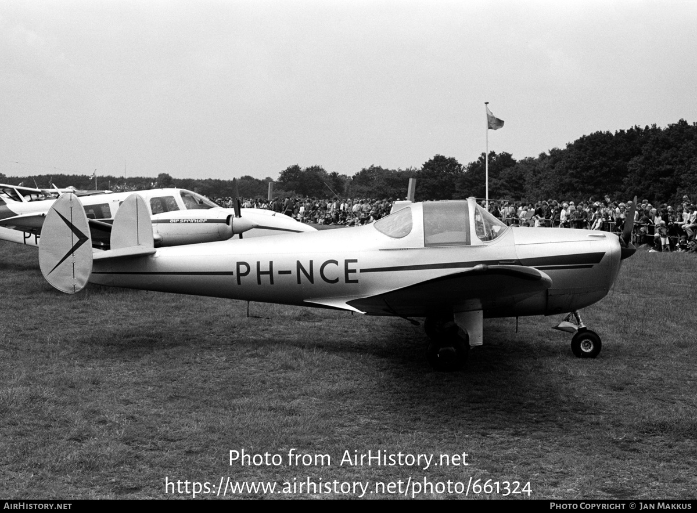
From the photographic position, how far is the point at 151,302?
11141 millimetres

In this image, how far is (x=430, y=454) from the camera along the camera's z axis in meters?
4.88

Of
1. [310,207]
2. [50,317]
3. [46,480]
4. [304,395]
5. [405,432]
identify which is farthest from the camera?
[310,207]

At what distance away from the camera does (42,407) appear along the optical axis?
18.7 feet

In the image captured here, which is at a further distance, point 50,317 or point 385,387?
point 50,317

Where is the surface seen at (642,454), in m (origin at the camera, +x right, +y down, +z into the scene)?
(2.24, 1.51, 4.85)

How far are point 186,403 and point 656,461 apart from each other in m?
4.00

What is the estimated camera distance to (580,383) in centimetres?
669

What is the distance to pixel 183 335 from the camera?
8.73 metres

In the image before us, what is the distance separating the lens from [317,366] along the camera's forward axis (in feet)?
23.8

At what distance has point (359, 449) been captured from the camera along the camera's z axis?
4.96m

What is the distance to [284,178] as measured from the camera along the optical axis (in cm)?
7856

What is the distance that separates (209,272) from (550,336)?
468 cm

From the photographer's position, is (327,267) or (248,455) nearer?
(248,455)

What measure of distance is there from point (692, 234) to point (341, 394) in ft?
55.2

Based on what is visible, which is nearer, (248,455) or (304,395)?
(248,455)

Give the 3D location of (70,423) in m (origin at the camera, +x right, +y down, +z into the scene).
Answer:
(-2.35, 1.41, 5.38)

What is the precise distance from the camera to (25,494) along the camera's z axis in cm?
409

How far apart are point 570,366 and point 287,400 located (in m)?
3.36

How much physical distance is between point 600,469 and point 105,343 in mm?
6112

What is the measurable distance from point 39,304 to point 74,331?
236 centimetres

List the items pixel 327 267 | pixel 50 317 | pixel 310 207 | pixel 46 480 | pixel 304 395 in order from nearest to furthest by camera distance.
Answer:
pixel 46 480, pixel 304 395, pixel 327 267, pixel 50 317, pixel 310 207

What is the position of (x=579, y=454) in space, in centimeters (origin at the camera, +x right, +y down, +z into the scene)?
(176, 151, 486)
